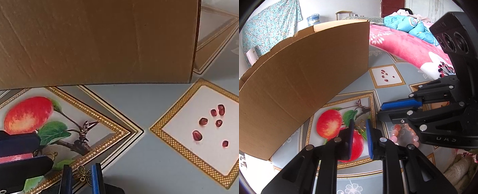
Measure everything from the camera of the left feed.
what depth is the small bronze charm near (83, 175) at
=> 15.6 cm.
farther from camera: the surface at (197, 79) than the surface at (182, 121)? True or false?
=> True.
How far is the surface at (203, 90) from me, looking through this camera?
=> 19.5 cm.
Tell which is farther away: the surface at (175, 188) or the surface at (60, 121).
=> The surface at (60, 121).
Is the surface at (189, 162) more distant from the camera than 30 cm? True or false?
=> False.
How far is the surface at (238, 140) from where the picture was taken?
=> 15.5 cm.
